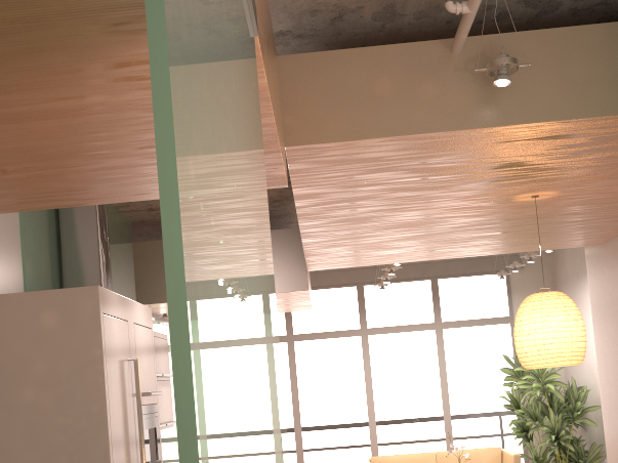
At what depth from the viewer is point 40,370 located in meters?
3.83

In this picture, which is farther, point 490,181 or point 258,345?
point 490,181

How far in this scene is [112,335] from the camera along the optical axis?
4037 millimetres

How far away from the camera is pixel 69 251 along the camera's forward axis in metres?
5.74

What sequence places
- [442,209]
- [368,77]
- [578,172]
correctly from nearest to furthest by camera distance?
[368,77], [578,172], [442,209]

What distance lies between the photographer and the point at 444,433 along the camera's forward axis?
1214 cm

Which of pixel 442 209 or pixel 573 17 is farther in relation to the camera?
pixel 442 209

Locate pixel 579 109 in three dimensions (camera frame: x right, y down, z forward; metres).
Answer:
(1.14, -0.51, 3.92)

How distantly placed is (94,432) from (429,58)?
84.4 inches

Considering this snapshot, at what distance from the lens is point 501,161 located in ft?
14.9

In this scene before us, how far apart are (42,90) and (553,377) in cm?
904

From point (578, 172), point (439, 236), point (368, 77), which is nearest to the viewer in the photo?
point (368, 77)

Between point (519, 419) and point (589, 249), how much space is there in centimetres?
370

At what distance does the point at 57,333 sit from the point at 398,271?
29.3 ft

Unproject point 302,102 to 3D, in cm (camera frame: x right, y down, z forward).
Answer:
(-3, -54, 395)

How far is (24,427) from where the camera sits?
3785 mm

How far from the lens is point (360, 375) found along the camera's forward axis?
12.3m

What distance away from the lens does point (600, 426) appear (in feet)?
35.4

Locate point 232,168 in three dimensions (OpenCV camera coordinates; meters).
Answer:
(-0.10, -0.08, 1.14)

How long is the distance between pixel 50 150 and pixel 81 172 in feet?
1.07

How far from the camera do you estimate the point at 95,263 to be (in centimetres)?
572

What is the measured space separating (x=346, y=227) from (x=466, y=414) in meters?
6.89

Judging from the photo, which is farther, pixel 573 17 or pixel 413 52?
pixel 573 17
